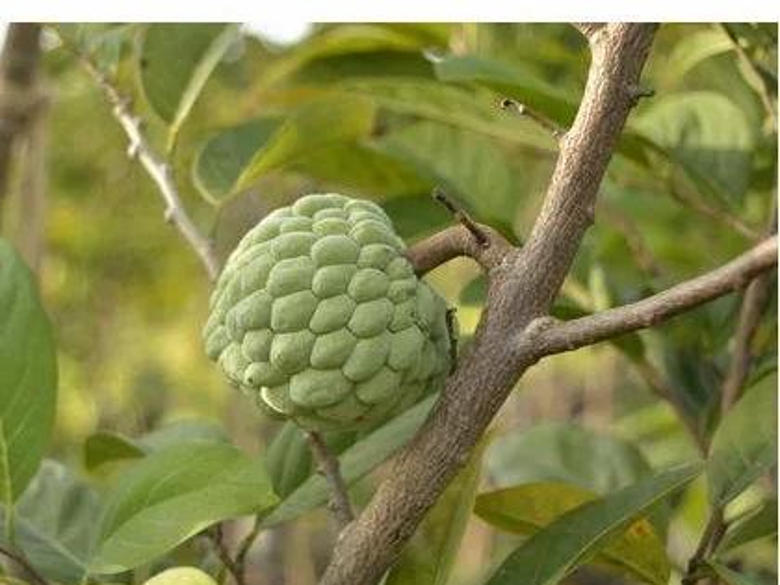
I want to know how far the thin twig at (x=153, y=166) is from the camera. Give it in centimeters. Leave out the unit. 83.2
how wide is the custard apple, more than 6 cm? yes
